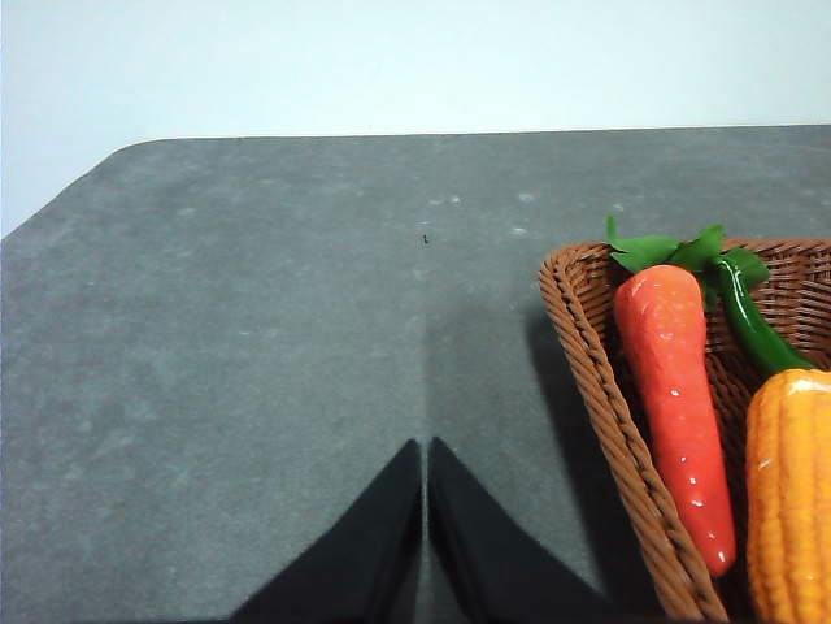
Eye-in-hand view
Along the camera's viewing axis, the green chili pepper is 0.286 m out.
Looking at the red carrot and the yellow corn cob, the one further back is the red carrot.
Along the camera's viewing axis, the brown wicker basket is 0.314 m out.
